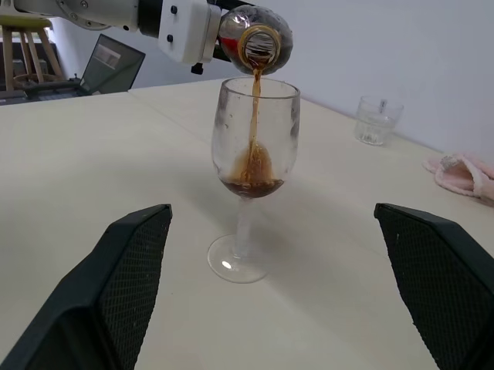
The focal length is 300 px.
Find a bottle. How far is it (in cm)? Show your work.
Pixel: (255, 36)
Opposite edges: (218, 40), (292, 40)
Span in the image = 292 - 218 = 74 px
True span ≈ 5.9 cm
Depth = focal length · true span / span in the image = 300 · 5.9 / 74 = 23.9 cm
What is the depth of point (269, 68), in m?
0.243
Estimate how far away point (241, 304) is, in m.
0.268
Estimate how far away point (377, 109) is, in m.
0.601
